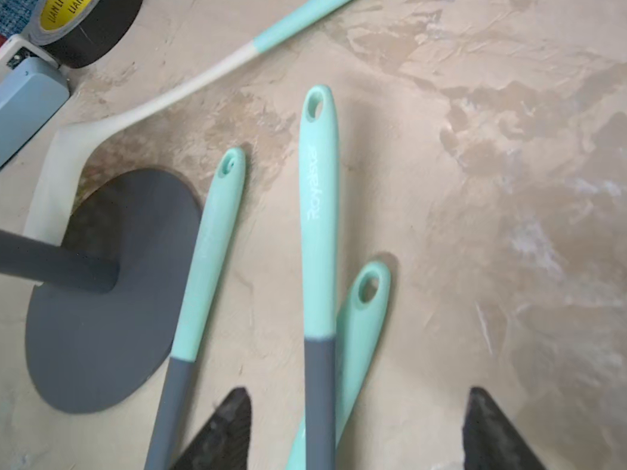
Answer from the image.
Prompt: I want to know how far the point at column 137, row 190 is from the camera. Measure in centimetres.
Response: 28.5 cm

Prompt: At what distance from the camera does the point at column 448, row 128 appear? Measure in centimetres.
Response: 19.5 cm

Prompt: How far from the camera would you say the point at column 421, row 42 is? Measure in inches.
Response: 8.5 in

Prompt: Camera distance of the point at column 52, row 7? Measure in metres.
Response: 0.396 m

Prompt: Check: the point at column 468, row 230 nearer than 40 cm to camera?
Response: yes

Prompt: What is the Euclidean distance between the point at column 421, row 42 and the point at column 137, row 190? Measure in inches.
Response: 8.1 in

